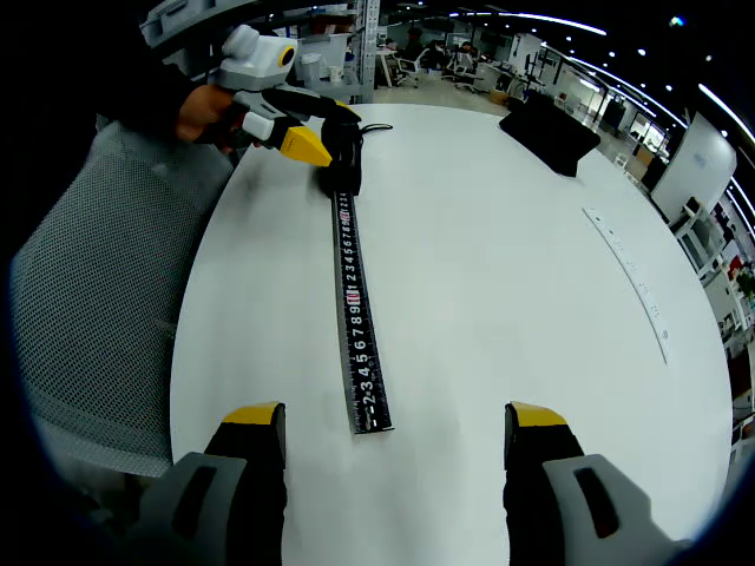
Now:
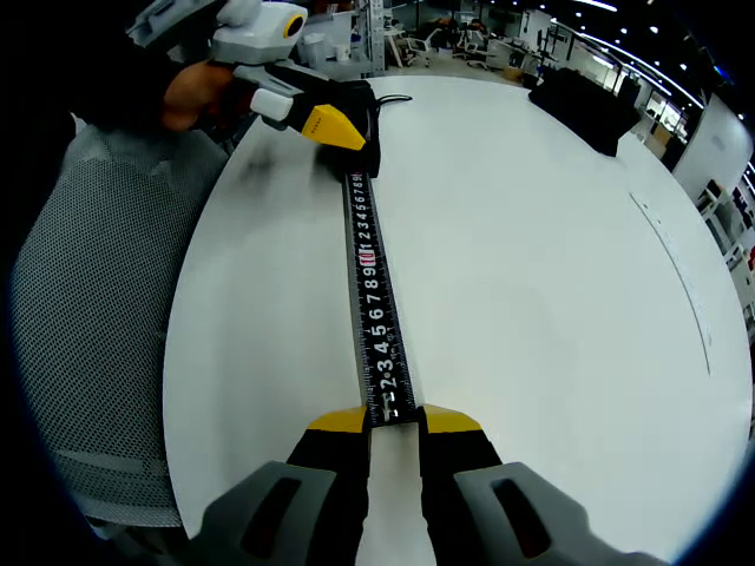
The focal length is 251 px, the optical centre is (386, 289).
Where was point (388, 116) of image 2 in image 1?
[372, 143]
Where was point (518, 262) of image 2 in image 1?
[467, 264]
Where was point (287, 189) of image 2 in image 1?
[285, 203]
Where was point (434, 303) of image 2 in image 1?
[398, 293]
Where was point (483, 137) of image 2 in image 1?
[451, 164]
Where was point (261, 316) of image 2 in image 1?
[264, 300]
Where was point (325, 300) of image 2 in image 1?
[315, 288]
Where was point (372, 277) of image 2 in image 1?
[351, 272]
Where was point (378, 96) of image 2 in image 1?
[362, 124]
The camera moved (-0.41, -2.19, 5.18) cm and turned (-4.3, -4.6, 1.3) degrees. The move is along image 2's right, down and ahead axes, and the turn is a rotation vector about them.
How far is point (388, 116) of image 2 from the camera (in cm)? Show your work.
In image 1: (372, 143)
Lens distortion: too large to triangulate
Depth by eye ≈ 29.0 cm
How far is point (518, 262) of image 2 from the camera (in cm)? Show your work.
In image 1: (467, 264)
Lens distortion: too large to triangulate
Depth by eye ≈ 16.7 cm
